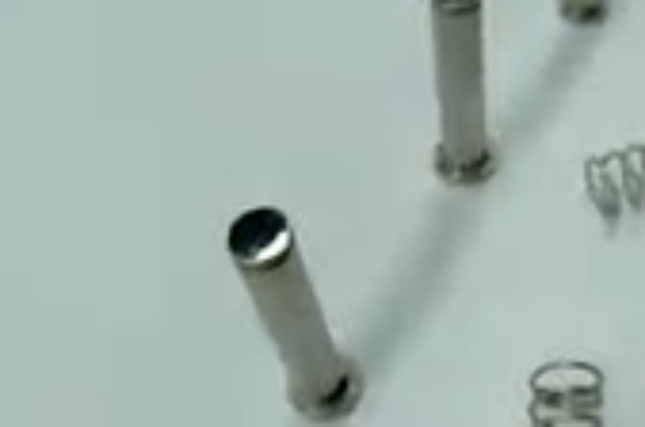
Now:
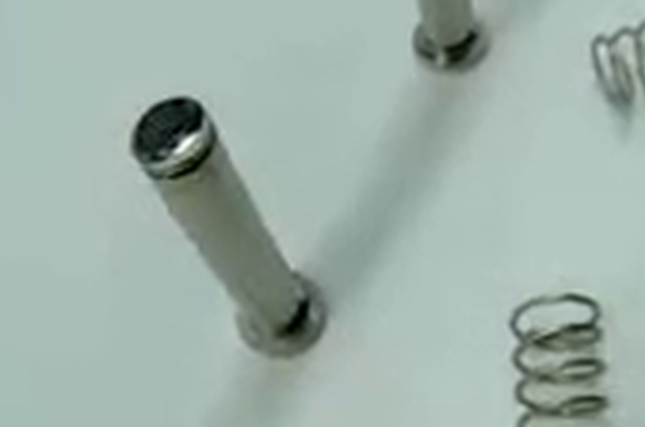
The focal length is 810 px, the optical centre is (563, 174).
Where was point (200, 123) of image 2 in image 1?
[281, 229]
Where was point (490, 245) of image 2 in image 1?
[499, 332]
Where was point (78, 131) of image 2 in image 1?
[135, 221]
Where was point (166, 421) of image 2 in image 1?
out of view
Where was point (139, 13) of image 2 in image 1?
[187, 119]
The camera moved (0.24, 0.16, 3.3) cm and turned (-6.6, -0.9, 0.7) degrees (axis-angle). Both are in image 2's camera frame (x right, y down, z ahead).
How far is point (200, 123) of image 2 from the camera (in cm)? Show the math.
Match in image 1: (281, 229)
Lens distortion: too large to triangulate
Depth by eye ≈ 9.9 cm
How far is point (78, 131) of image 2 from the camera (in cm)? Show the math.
Match in image 1: (135, 221)
Lens distortion: too large to triangulate
Depth by eye ≈ 17.2 cm
